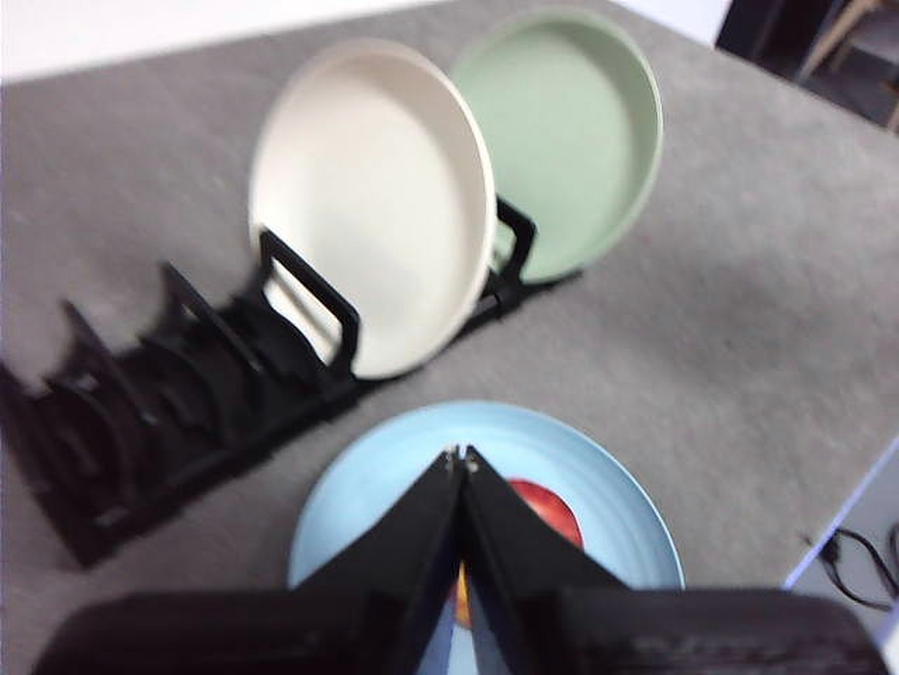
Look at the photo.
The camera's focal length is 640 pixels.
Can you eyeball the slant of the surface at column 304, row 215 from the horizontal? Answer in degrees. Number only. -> 50
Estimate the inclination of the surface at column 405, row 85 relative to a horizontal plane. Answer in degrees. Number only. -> 85
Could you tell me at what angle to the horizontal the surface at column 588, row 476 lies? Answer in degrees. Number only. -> 26
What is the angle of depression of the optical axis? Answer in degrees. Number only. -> 46
